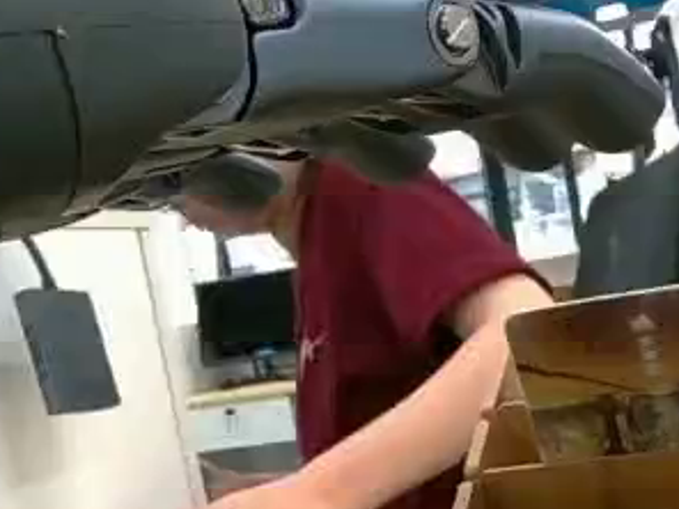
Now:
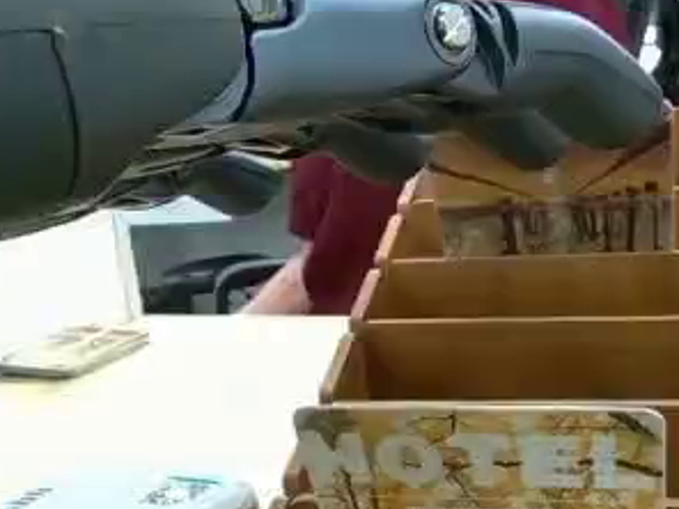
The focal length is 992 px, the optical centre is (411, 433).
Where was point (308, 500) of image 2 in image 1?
out of view
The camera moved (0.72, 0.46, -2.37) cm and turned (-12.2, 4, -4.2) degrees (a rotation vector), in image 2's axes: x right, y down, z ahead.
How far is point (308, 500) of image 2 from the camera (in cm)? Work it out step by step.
In image 1: out of view, so can't triangulate
Depth ≈ 19.2 cm
